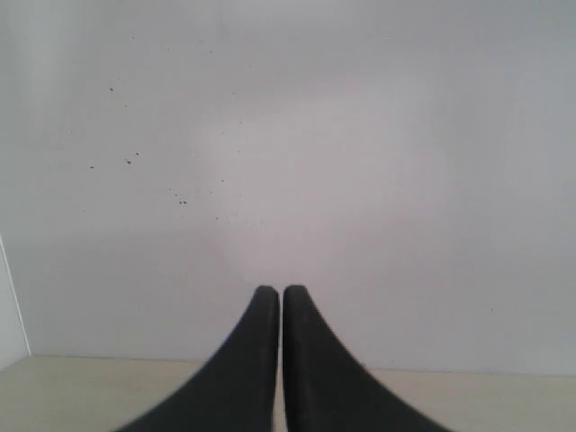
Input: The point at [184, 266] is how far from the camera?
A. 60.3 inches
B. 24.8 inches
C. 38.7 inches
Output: B
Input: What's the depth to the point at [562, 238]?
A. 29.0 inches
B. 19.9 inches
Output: B
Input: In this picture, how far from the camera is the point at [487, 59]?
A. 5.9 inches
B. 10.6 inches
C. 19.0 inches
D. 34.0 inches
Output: C
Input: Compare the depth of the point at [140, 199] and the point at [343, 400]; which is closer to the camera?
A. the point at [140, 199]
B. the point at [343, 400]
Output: B
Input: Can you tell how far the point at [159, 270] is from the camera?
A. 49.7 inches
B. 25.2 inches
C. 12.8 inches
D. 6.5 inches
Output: B
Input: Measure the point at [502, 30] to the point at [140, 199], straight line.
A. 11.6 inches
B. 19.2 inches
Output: B
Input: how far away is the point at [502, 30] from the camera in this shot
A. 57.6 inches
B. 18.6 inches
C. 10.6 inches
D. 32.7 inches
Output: B
